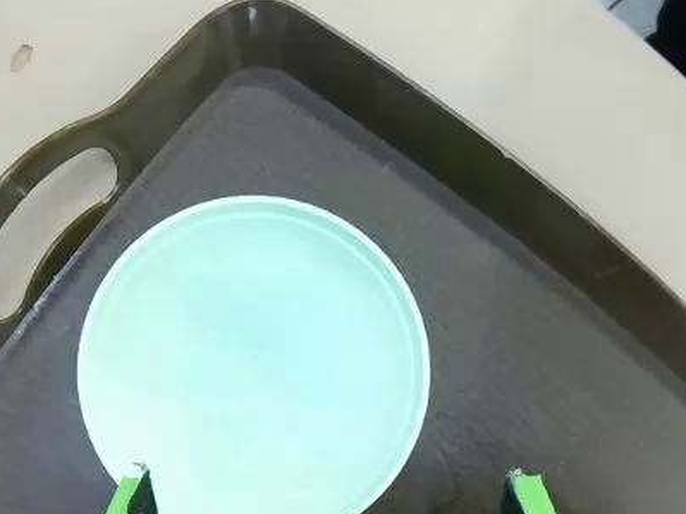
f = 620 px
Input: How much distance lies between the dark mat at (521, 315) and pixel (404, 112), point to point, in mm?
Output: roughly 101 mm
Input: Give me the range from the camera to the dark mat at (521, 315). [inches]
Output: Close to 10 in.
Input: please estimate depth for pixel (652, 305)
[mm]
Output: Roughly 263 mm from the viewpoint.
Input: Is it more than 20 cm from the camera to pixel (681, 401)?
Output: Yes
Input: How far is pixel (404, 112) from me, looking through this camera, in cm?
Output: Close to 26 cm.
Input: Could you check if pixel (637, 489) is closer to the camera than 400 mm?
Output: Yes
